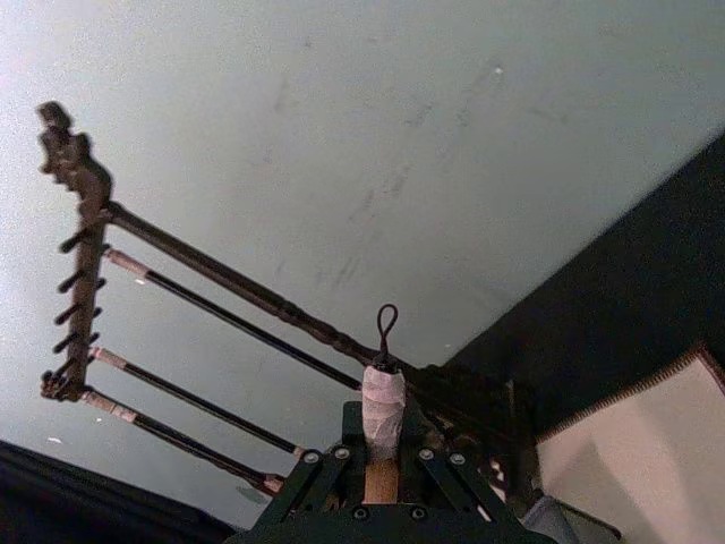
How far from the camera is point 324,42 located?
328 millimetres

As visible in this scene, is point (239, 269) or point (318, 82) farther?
point (239, 269)

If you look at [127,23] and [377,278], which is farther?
[377,278]

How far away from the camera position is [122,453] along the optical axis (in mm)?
893

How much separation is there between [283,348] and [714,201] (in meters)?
0.294

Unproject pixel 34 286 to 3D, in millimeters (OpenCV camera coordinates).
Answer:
(-437, 18, 593)

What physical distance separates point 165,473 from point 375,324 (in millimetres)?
683

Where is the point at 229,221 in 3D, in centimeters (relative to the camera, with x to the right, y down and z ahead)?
(-13.4, -5.2, 45.7)

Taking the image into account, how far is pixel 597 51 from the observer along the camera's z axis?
300 millimetres

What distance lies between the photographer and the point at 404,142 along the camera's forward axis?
1.202 ft

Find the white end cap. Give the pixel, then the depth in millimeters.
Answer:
(384, 401), 139 millimeters

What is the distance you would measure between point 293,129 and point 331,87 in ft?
0.166

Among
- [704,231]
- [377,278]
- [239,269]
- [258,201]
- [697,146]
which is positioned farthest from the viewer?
[239,269]

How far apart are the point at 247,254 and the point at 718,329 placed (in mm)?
401

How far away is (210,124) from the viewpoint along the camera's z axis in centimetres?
39.0

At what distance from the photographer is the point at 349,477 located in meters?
0.133

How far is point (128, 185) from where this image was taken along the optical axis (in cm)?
45.2

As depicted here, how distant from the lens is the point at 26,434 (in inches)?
36.33
